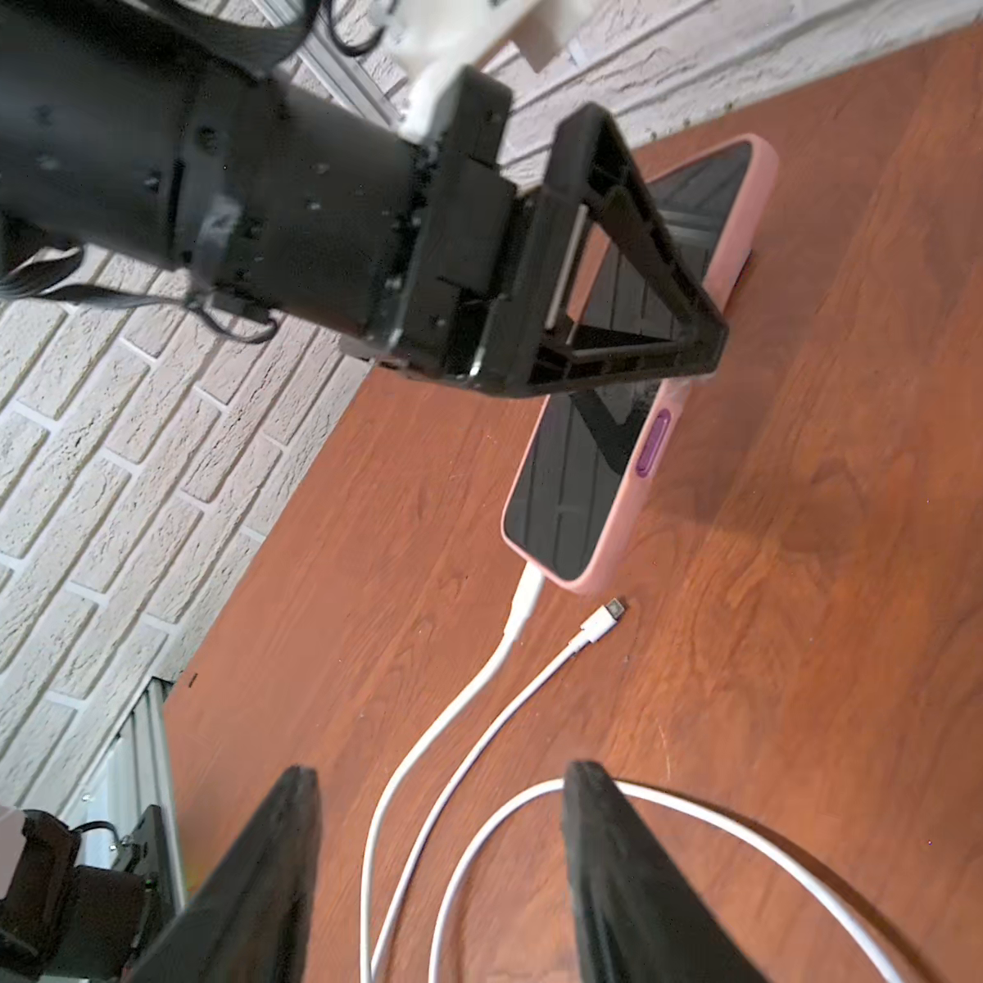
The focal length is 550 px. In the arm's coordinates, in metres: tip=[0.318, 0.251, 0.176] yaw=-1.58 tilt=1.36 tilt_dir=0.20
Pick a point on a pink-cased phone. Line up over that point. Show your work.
Pink-cased phone: pixel (732, 251)
Where the gripper would land: (793, 945)
Error right in the image ≈ 0.088 m (measured in the arm's xy plane; from this camera angle, the point appears left of the landing spot)
Error up in the image ≈ 0.145 m
Image right, in the arm's axes = (cos(yaw), sin(yaw)) = (cos(-1.58), sin(-1.58)) = (-0.009, -1.000)
Image up, in the arm's axes = (-sin(yaw), cos(yaw)) = (1.000, -0.009)
Move = error right * image right + error up * image up = 0.088 * (-0.009, -1.000) + 0.145 * (1.000, -0.009) = (0.144, -0.089) m
New position = tip + move = (0.318, 0.251) + (0.144, -0.089) = (0.462, 0.162) m
Length of the move = sqrt(0.144^2 + (-0.089)^2) = 0.169 m
Lined up before the move (within 0.02 m)? 0.169 >= 0.02, so no
